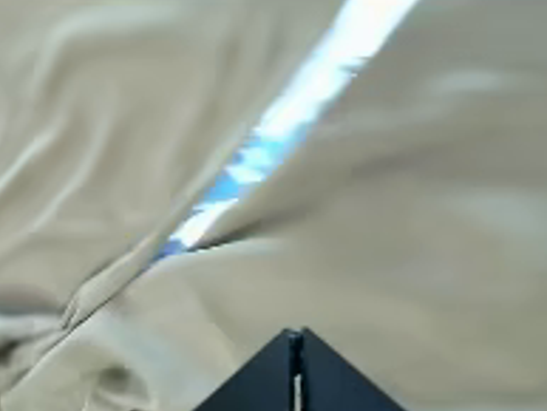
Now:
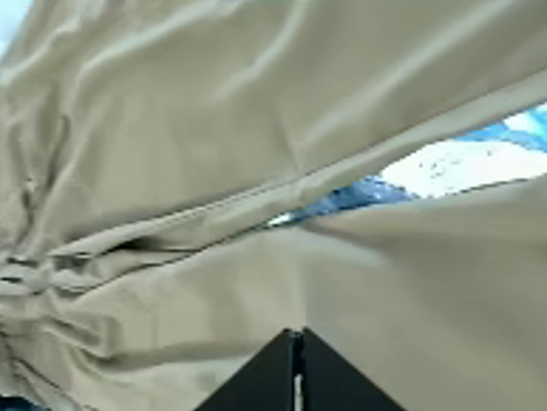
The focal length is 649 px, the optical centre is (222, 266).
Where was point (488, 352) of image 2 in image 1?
hidden
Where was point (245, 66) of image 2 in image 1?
[63, 191]
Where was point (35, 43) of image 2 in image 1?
out of view
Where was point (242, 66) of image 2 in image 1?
[62, 192]
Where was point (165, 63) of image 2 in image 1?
[13, 208]
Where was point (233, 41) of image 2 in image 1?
[50, 175]
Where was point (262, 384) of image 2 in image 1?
on the gripper
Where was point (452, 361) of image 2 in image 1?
hidden
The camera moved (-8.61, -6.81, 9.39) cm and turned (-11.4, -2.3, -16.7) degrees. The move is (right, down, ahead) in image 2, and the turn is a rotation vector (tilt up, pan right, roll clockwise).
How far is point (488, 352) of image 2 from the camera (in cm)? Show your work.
Match in image 1: hidden, so can't triangulate
Depth by eye ≈ 34.3 cm
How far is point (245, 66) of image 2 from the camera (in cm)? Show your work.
Match in image 1: (63, 191)
Lens distortion: small
Without the rotation = (63, 191) rotated by (11.4, 2.3, 16.7) degrees = (131, 17)
Shift in x = 131 - 245 = -114 px
Pixels from centre = 131 - 222 = -91 px
Depth = (focal length × move right - pixels from centre × move ahead) / shift = (649 × (-8.61) - (-91) × 9.39) / (-114) = (-5587.89 - (-854.49)) / (-114) = -4733.4 / (-114) = 41.5 cm
